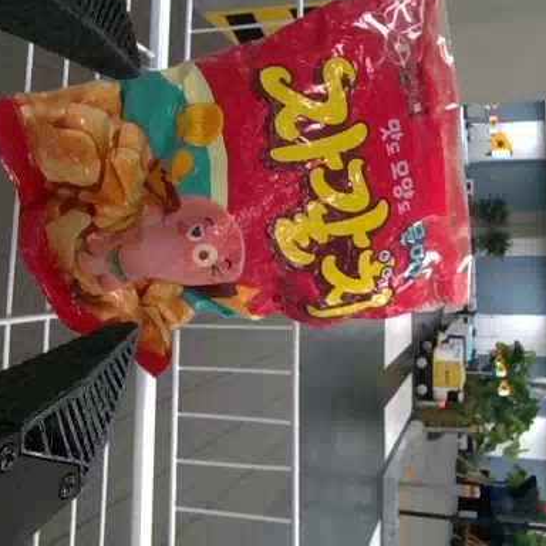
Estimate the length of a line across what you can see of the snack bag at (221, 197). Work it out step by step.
True size ≈ 21.6 cm
Opposite edges: (22, 251), (457, 135)
Size in pixels = √((457 − 22)² + (251 − 135)²) = 450 px
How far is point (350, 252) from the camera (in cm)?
25.3
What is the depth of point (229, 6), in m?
1.55
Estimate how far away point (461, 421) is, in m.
7.72
